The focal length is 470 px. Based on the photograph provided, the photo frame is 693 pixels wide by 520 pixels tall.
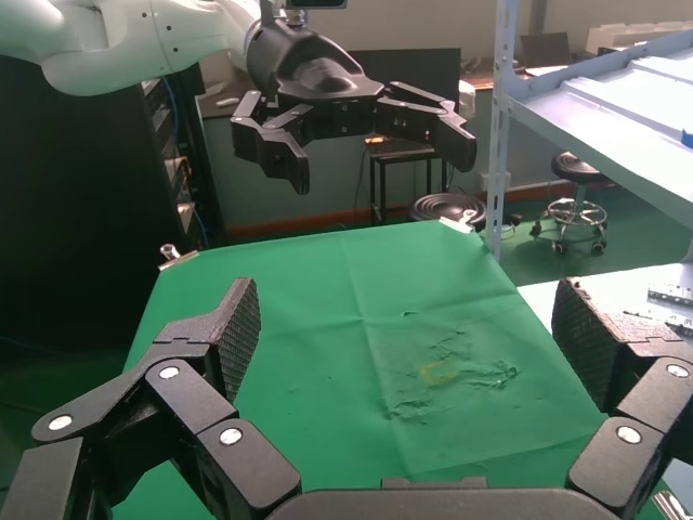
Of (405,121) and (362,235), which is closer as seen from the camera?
(405,121)

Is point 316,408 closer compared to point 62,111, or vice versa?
point 316,408

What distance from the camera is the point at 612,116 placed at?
0.573 meters

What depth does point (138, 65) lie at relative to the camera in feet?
1.829

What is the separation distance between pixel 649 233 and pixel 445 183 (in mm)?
1207

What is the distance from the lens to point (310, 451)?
0.533 meters

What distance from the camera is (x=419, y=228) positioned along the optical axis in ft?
3.085

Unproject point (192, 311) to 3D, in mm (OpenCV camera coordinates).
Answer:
(-247, 83, 780)

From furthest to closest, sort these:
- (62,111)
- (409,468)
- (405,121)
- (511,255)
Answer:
(511,255) > (62,111) > (409,468) > (405,121)

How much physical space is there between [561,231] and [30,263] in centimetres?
252.0

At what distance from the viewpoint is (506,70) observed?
69.2 cm

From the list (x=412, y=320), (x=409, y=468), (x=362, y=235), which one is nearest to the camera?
(x=409, y=468)

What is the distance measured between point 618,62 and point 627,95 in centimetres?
14.5

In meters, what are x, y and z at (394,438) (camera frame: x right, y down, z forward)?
(0.056, 0.204, 0.535)

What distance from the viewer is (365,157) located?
2.692m

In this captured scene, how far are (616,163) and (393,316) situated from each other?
1.233ft

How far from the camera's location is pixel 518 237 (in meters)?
2.664

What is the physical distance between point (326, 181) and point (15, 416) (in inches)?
70.07

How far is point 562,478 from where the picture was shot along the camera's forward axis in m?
0.472

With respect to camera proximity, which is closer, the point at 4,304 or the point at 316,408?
the point at 316,408

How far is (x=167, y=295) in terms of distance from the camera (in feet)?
2.697

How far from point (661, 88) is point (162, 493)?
0.788 metres

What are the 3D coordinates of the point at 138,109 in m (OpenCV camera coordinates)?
(-0.698, -0.505, 1.643)
